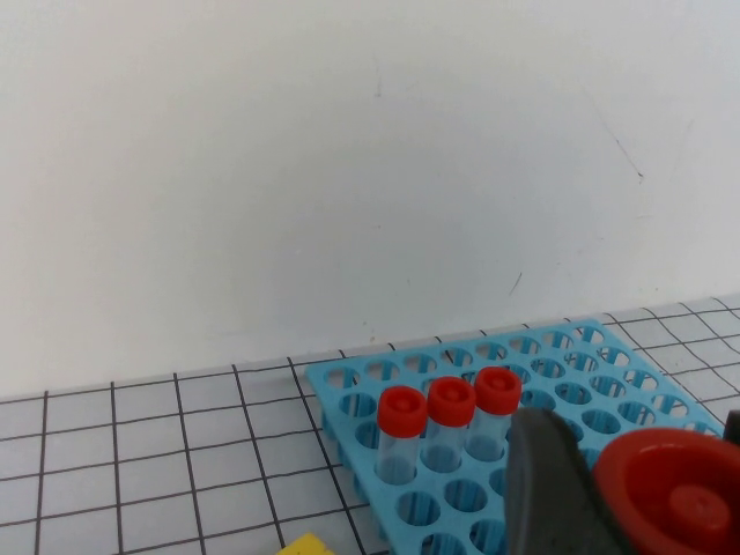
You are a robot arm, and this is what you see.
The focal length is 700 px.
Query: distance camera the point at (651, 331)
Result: 74.8 cm
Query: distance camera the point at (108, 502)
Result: 49.4 cm
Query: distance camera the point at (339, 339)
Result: 66.4 cm
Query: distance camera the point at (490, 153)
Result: 59.6 cm
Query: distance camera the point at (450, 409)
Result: 44.1 cm
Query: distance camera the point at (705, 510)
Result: 10.5 cm
